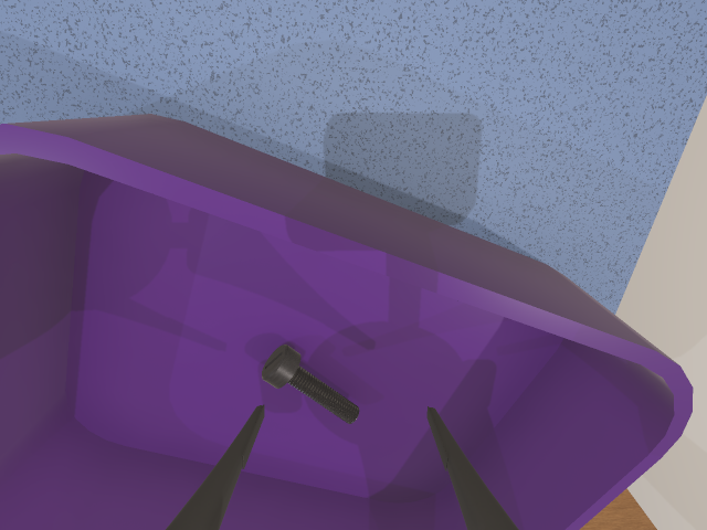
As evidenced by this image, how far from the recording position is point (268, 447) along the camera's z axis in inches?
9.62

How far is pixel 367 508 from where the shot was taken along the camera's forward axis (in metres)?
0.266

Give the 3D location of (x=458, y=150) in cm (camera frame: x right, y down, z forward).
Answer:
(5.0, -5.4, 16.4)

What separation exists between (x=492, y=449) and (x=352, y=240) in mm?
213

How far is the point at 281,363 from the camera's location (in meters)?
0.187

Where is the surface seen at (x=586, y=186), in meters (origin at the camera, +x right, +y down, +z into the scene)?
(0.117, -0.040, 0.174)

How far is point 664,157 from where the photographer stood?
169 mm

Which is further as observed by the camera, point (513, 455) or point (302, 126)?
point (513, 455)

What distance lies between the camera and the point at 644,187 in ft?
0.573

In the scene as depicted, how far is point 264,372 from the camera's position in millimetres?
194

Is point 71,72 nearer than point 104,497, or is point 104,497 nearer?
point 71,72

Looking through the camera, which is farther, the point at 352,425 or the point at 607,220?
the point at 352,425

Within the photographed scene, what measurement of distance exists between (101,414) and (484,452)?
26.1 centimetres

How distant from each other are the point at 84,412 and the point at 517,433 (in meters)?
0.281

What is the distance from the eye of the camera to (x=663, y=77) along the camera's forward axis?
0.154m

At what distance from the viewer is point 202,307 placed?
0.193m

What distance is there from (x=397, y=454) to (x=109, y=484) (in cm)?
18.8
